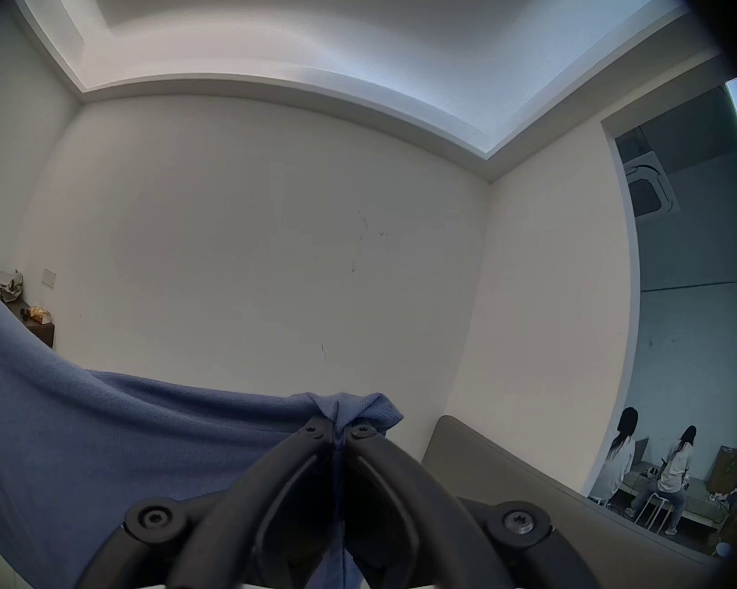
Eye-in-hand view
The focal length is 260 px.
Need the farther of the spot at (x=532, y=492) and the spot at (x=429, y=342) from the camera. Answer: spot at (x=429, y=342)
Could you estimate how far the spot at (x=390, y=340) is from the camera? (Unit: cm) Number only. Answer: 118.3
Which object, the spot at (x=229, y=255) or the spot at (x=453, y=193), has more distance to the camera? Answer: spot at (x=453, y=193)
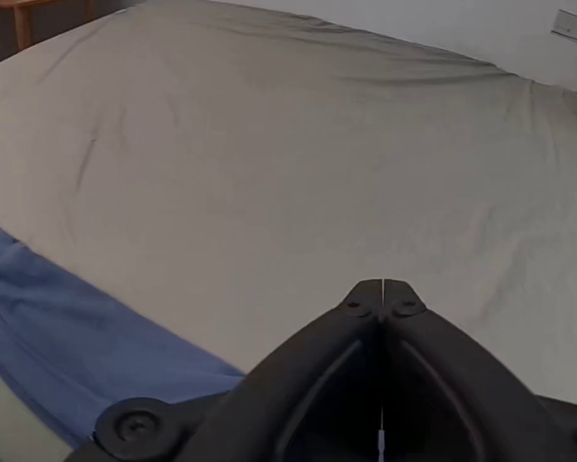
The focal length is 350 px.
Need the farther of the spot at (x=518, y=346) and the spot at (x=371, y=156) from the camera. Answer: spot at (x=371, y=156)
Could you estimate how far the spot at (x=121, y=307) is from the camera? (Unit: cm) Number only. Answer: 38.1
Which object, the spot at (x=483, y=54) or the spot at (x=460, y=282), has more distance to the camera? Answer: spot at (x=483, y=54)
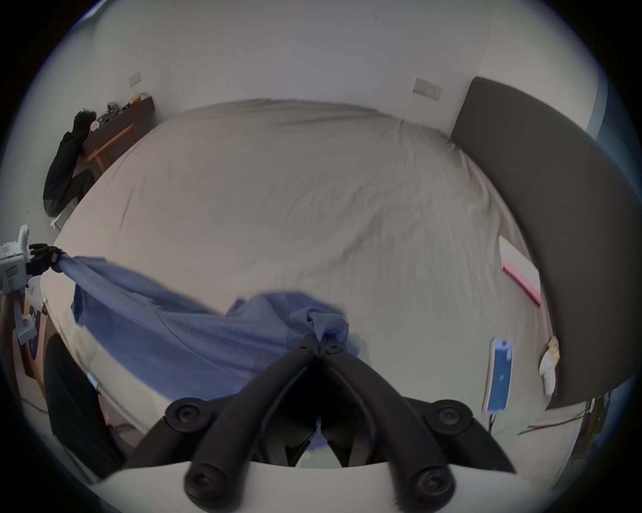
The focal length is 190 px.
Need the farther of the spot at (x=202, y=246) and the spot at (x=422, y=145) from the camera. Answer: spot at (x=422, y=145)
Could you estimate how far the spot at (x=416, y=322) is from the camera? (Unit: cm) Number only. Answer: 27.3
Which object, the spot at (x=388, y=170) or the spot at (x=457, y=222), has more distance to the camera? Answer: spot at (x=388, y=170)
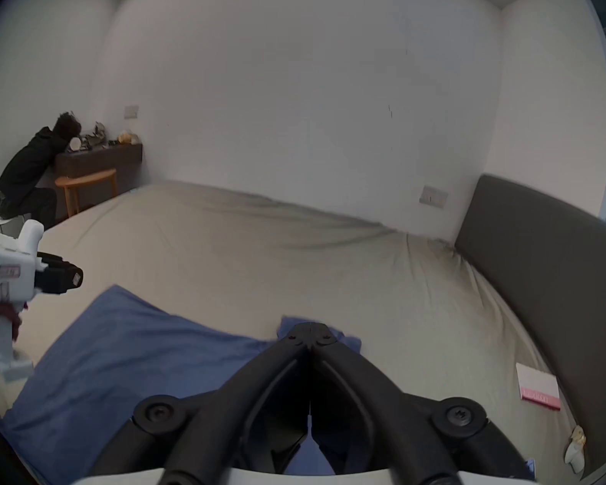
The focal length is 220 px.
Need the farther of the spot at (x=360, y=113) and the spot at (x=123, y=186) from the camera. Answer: spot at (x=123, y=186)
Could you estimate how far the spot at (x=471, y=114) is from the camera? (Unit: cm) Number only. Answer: 86.4
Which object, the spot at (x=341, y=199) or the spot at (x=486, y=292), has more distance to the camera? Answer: spot at (x=341, y=199)
